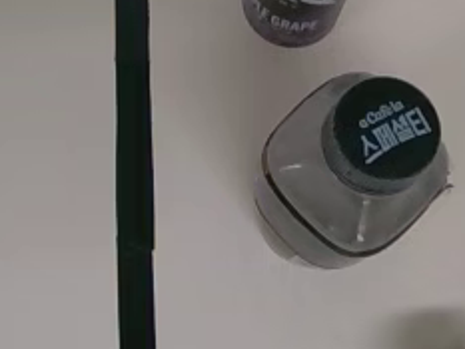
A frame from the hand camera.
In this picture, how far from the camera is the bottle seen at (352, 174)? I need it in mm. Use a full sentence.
Relative to the camera, the bottle seen at (352, 174) sits at a depth of 272mm.
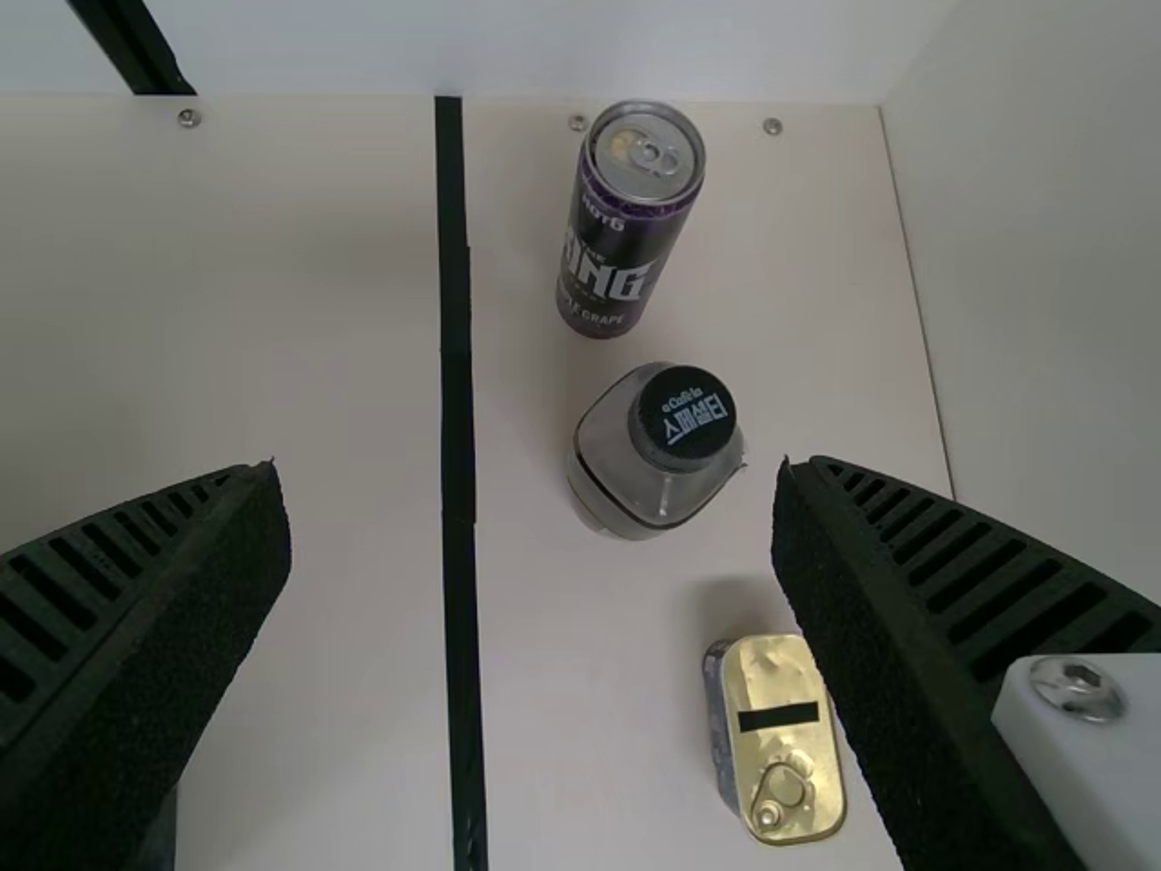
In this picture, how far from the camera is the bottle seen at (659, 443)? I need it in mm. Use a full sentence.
Relative to the camera, the bottle seen at (659, 443) sits at a depth of 269mm.
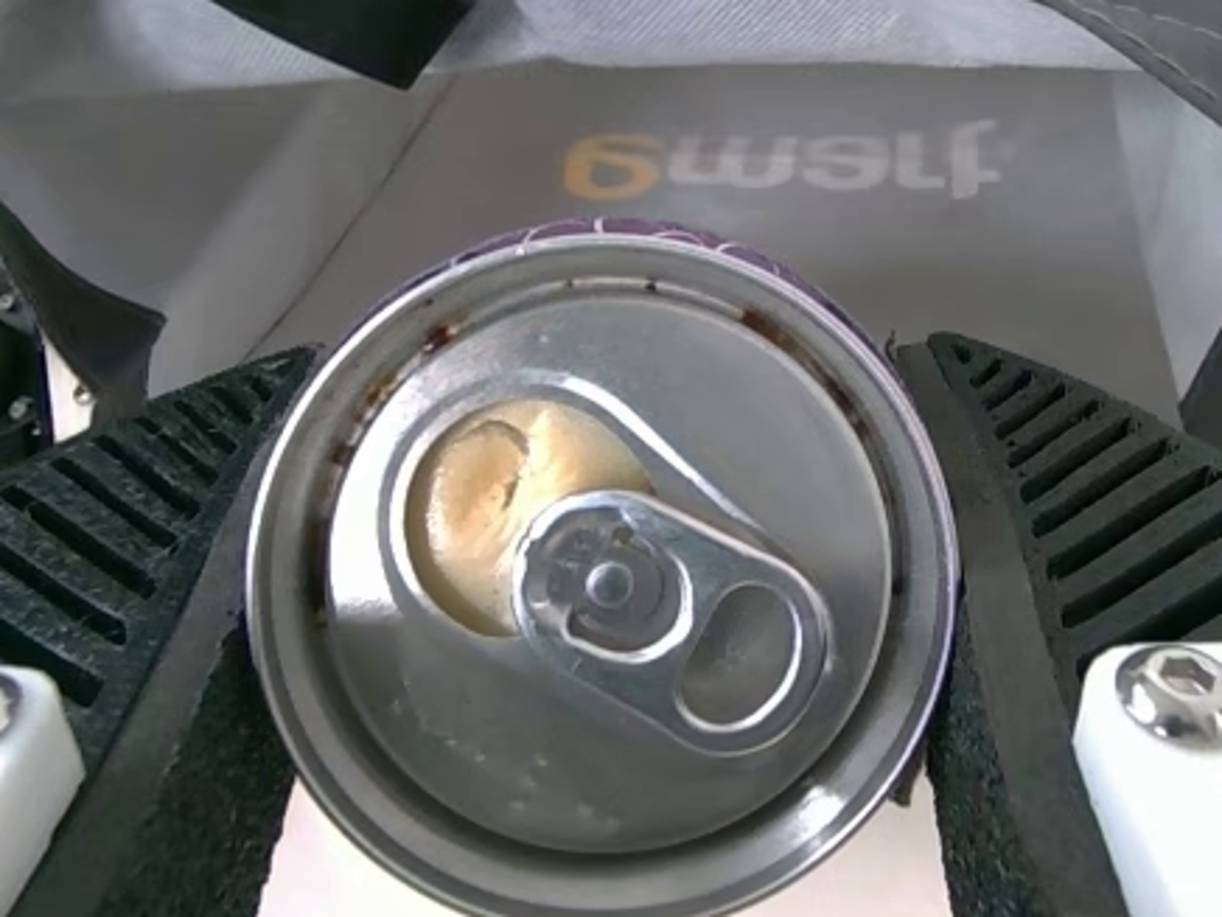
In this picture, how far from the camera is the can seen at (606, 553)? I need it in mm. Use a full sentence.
Relative to the camera, the can seen at (606, 553) sits at a depth of 84mm.
